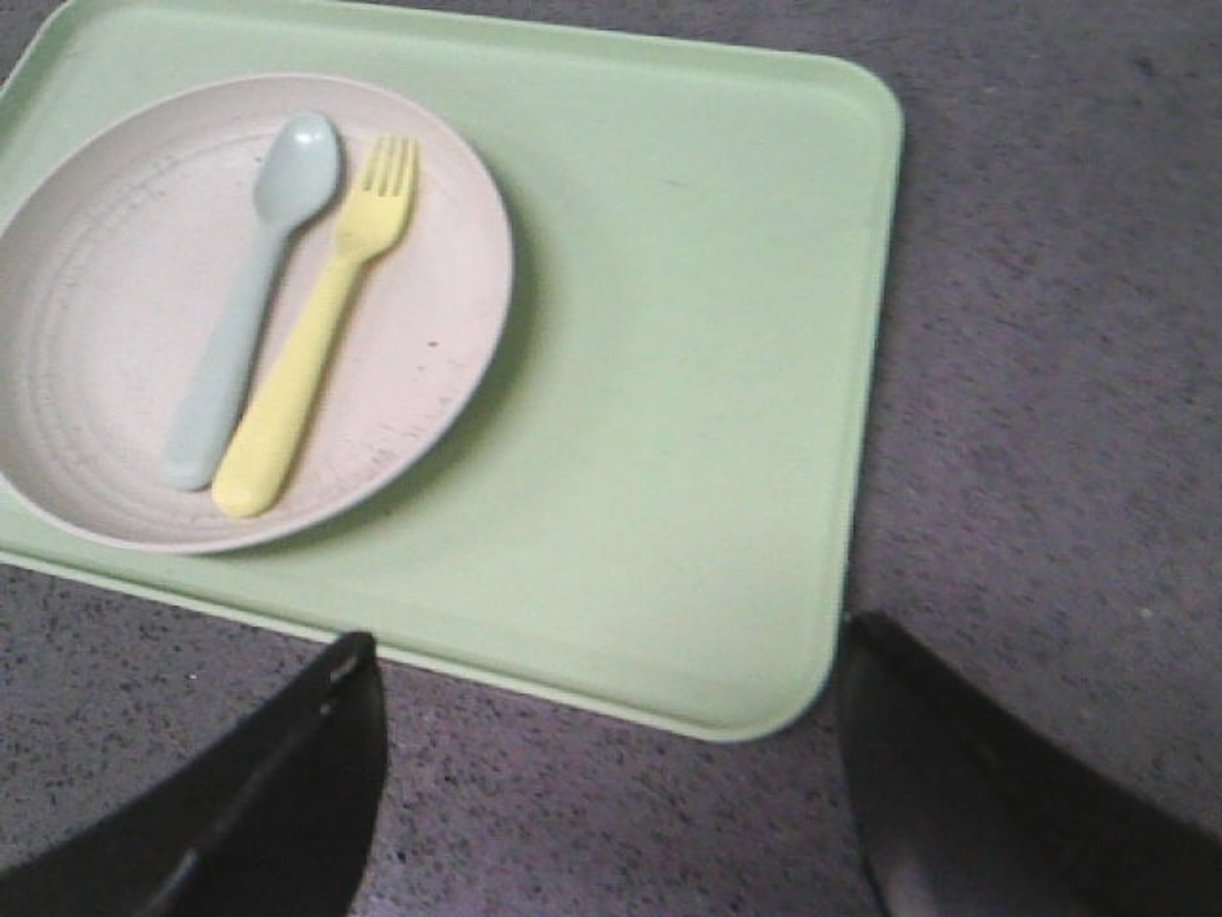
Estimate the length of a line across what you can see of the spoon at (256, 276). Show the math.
True size ≈ 15.6 cm
Edges: (168, 482), (324, 118)
Size in the image = √((324 - 168)² + (482 - 118)²) = 396 px
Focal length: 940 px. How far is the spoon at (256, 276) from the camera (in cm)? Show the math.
Depth = focal length · true size / size in the image = 940 · 15.6 / 396 = 37.0 cm
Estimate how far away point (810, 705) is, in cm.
28.4
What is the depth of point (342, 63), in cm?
41.1
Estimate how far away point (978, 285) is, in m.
0.341
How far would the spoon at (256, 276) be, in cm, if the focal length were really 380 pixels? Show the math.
Depth = focal length · true size / size in the image = 380 · 15.6 / 396 = 15.0 cm
